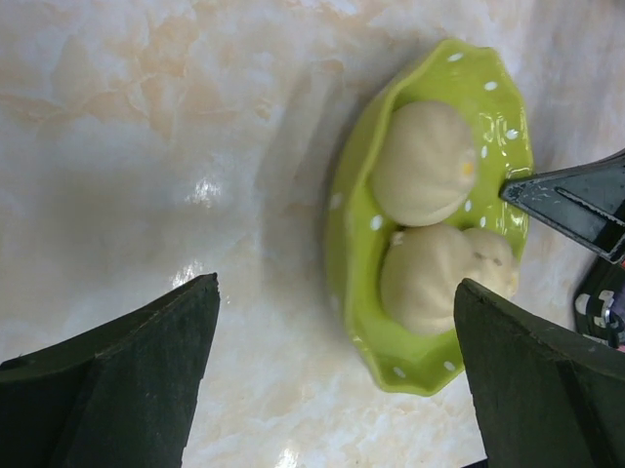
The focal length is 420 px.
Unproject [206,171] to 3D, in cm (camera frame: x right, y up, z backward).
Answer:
(-4.3, 2.5, -17.3)

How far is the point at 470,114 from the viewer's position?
0.819 feet

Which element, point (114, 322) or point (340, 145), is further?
point (340, 145)

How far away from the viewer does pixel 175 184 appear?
16.6 centimetres

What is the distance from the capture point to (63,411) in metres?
0.068

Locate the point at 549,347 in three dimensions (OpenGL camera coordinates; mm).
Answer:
(48, -23, -83)

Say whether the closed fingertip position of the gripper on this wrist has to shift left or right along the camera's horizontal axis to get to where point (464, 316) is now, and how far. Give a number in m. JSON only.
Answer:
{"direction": "right", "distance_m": 0.042}

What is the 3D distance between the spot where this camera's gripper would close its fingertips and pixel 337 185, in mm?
59

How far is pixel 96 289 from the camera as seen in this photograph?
0.511 ft

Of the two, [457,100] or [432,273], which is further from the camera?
[457,100]

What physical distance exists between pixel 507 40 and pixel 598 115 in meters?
0.186

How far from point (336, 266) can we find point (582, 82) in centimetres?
32.4

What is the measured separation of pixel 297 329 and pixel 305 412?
51 millimetres

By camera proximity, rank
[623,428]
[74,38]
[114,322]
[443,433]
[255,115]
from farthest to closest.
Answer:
1. [443,433]
2. [255,115]
3. [74,38]
4. [114,322]
5. [623,428]

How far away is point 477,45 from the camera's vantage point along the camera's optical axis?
0.264 meters

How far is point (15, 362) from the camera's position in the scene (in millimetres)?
79

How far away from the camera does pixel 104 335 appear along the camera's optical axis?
9.4 centimetres

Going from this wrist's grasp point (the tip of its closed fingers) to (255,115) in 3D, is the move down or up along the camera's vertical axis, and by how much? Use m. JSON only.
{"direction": "up", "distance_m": 0.070}

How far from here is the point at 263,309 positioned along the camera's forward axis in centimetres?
20.1

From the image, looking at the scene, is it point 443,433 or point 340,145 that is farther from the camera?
point 443,433

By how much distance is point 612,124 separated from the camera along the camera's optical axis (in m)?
0.422

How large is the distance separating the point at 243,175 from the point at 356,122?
0.069 m

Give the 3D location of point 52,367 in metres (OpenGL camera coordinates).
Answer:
(-0.045, -0.023, -0.074)

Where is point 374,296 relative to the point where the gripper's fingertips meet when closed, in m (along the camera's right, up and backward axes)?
(0.025, -0.013, -0.070)

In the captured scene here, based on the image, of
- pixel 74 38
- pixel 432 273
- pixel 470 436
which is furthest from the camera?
pixel 470 436

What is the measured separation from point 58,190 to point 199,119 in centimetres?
5.6

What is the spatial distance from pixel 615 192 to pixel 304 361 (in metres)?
0.227
